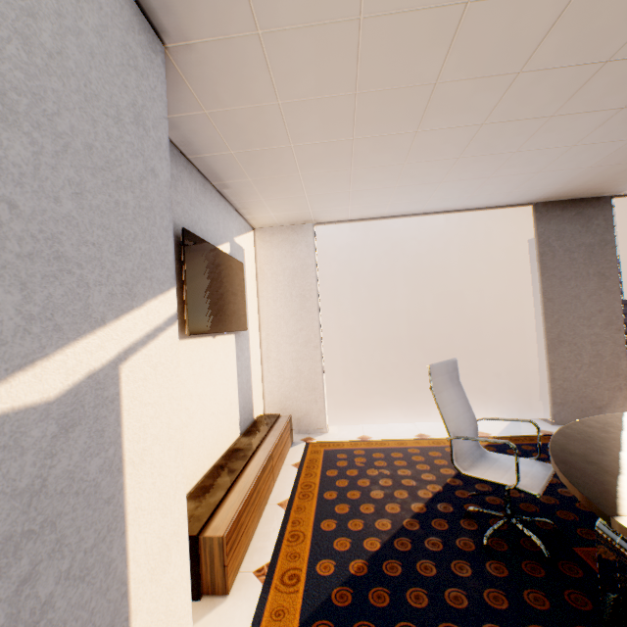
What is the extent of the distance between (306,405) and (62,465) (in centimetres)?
375

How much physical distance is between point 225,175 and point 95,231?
2183 mm

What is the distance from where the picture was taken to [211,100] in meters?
1.99

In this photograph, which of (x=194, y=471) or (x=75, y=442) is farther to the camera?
(x=194, y=471)

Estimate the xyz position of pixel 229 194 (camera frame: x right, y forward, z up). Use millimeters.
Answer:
(-909, 3400, 1291)

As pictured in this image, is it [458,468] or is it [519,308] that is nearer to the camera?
[458,468]

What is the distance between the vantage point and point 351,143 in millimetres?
2576

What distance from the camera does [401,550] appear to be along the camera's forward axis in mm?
2086

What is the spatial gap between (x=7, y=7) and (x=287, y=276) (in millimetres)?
3772

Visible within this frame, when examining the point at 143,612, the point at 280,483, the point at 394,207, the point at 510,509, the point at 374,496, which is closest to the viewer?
the point at 143,612

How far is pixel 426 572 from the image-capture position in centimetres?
189

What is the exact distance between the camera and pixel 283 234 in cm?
458

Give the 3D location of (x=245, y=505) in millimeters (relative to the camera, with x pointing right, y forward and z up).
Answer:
(-473, 2178, -1330)

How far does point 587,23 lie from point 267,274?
374 centimetres

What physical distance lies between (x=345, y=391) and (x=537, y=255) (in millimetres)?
58601

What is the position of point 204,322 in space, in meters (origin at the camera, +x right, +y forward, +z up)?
(-0.90, 2.59, -0.08)

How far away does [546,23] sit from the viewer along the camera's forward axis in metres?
1.60

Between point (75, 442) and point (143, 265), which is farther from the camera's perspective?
point (143, 265)

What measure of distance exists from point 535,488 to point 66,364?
2.49 metres

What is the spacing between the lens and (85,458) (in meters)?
0.96

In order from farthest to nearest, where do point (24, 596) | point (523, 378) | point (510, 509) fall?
point (523, 378) > point (510, 509) > point (24, 596)

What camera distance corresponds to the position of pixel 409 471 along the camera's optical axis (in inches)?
124

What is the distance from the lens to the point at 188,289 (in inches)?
92.9
